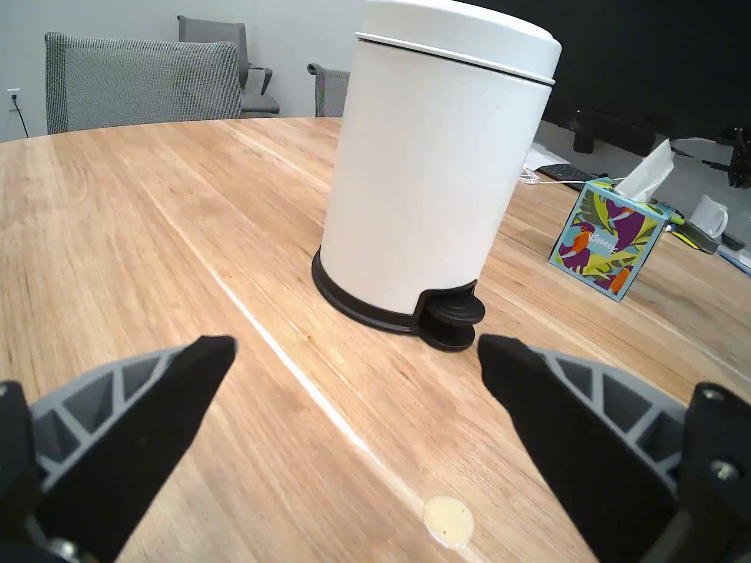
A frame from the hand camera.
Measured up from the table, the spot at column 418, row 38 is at 24.0 cm.
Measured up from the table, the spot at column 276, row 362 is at 0.0 cm.
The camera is 23.2 cm above the table.
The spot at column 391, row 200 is 12.2 cm above the table.
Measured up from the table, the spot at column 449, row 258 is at 8.2 cm.
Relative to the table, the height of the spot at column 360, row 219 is 9.5 cm.
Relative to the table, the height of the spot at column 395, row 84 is 20.7 cm.
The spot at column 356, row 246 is 6.9 cm above the table.
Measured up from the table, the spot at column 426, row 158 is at 16.3 cm.
